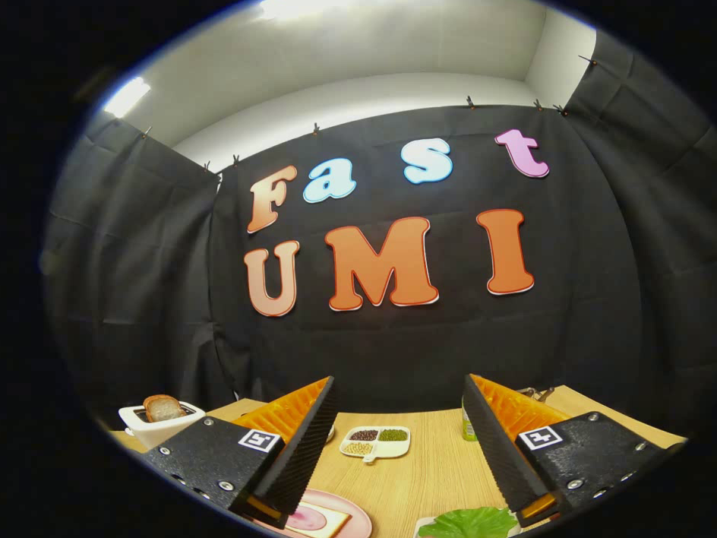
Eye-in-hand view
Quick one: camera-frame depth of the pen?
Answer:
I don't see any pen in this image.
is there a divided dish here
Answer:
yes
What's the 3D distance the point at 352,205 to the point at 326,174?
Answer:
About 27.7 centimeters.
